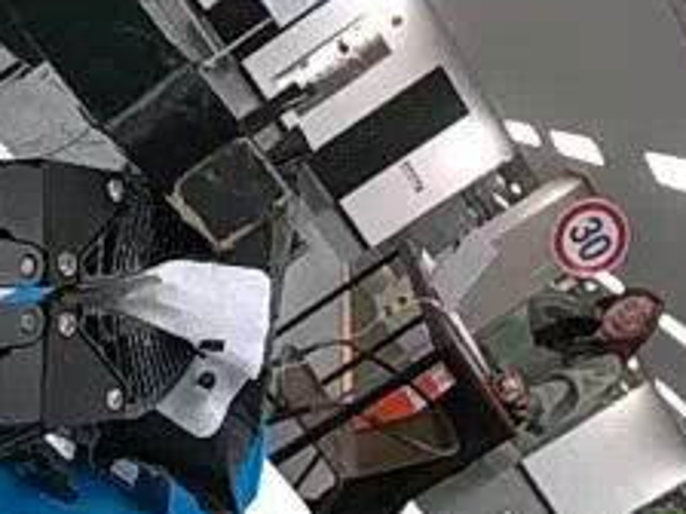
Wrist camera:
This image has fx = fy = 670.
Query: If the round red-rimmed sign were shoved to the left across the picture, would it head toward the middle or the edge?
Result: the middle
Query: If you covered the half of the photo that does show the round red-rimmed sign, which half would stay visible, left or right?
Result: left
